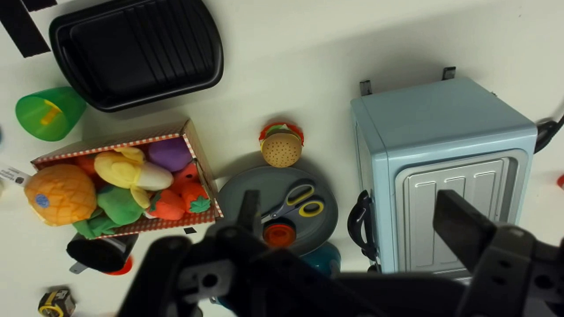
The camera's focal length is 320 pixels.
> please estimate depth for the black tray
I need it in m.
approximately 0.510 meters
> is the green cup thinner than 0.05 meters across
nope
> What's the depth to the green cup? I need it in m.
approximately 0.510 meters
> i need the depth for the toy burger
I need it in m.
approximately 0.538 meters
